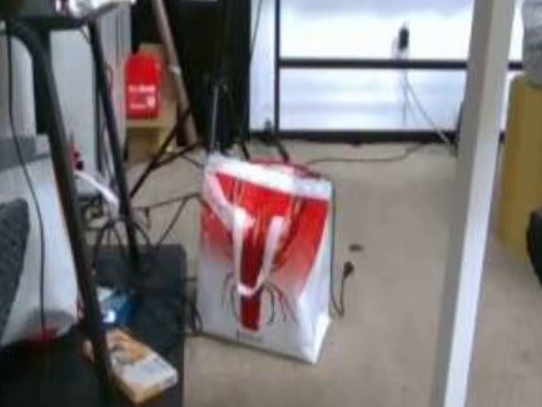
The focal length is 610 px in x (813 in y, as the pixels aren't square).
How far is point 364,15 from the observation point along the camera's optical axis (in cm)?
291.7

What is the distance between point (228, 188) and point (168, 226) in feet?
2.100

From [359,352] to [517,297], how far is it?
0.543 metres

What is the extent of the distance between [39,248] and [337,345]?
70.9cm

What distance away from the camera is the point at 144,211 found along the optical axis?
2.044 meters

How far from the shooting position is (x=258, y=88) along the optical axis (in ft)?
9.550

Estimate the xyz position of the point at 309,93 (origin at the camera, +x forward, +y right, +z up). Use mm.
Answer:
(2948, 180, 396)

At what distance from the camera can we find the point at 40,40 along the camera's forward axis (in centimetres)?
93.2

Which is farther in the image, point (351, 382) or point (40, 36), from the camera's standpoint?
point (351, 382)

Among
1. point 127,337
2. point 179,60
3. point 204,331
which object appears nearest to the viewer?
point 127,337

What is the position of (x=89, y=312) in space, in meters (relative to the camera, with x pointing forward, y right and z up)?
(1.021, -0.310, -0.139)

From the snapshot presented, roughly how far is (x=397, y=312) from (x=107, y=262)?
74.5 cm

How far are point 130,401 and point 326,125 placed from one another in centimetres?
207.8

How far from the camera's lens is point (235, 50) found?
9.273 ft

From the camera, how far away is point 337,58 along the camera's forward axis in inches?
116.06

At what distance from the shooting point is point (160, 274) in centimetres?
147.9

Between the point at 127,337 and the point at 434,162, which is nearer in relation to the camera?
the point at 127,337

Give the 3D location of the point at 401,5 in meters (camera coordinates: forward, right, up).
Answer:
(2.922, 0.608, 0.701)

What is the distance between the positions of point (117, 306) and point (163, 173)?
1129mm

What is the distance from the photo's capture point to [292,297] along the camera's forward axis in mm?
1331

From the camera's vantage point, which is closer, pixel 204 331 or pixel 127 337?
pixel 127 337

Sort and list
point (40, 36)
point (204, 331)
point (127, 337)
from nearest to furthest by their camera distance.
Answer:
point (40, 36), point (127, 337), point (204, 331)

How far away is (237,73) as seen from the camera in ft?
9.246
